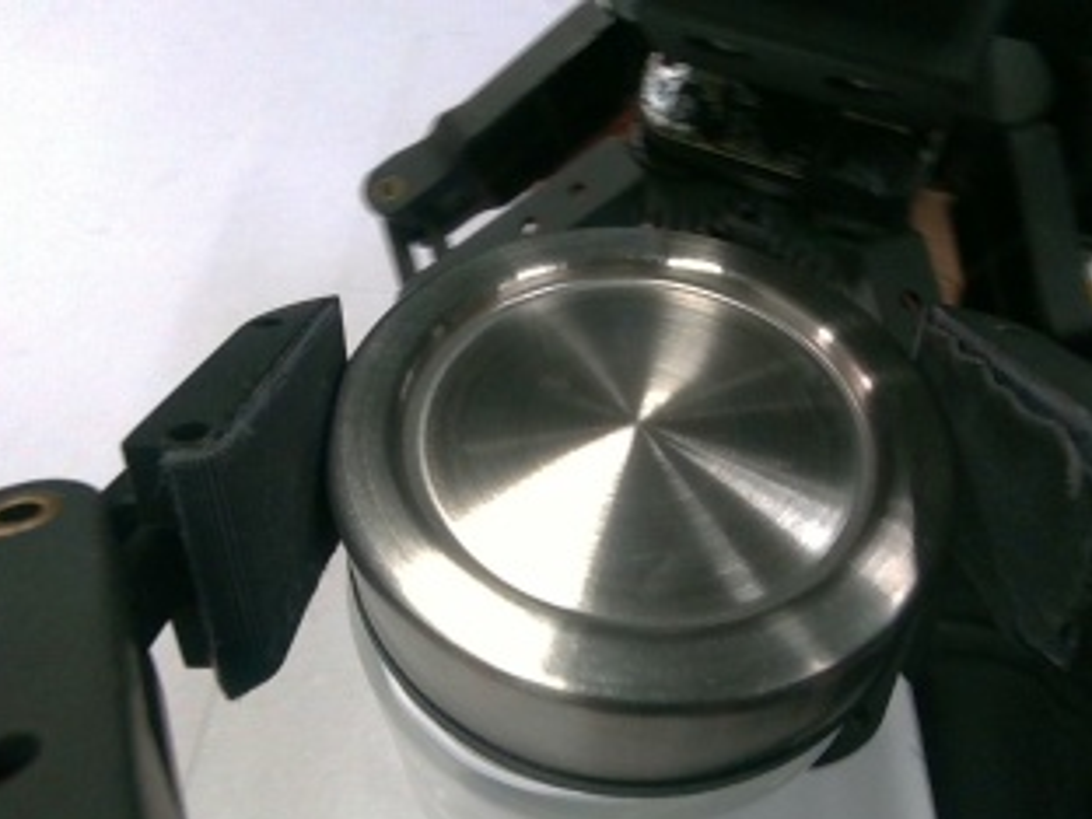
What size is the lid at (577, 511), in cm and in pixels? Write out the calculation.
Physical size ≈ 6.5 cm
Endpoints: (337, 511), (939, 511)
Size in the image = 939 - 337 = 602 px
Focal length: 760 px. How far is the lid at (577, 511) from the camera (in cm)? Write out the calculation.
Depth = focal length · physical size / size in the image = 760 · 6.5 / 602 = 8.2 cm
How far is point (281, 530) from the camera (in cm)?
8.3
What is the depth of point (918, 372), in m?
0.094
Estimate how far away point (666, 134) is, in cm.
12.4
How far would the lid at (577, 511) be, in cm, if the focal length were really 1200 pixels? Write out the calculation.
Depth = focal length · physical size / size in the image = 1200 · 6.5 / 602 = 13.0 cm
